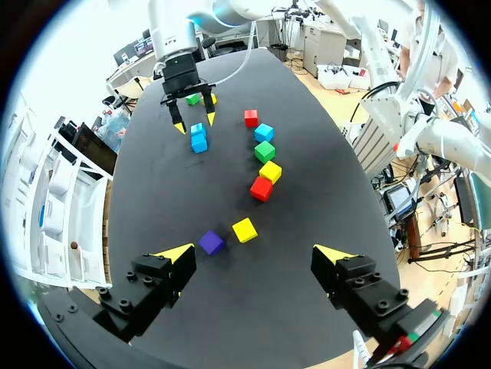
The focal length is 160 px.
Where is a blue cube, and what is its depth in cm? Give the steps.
Location: (265, 132)
Edge pixels: (254, 132), (273, 132)
Apparent size = 273 − 254 = 19 px
Real size ≈ 4.2 cm
Distance = focal length × real size / apparent size = 160 × 4.2 / 19 = 35.4 cm
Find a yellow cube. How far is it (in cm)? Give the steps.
Location: (244, 230)
Edge pixels: (239, 221), (249, 239)
Apparent size = √((249 − 239)² + (239 − 221)²) = 21 px
Real size ≈ 3.4 cm
Distance = focal length × real size / apparent size = 160 × 3.4 / 21 = 25.9 cm
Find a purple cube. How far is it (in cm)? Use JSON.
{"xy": [210, 241], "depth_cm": 25.4}
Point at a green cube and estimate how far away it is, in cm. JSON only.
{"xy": [265, 150], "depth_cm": 31.3}
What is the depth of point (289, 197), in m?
0.300
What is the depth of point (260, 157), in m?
0.324
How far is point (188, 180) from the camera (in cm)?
33.9
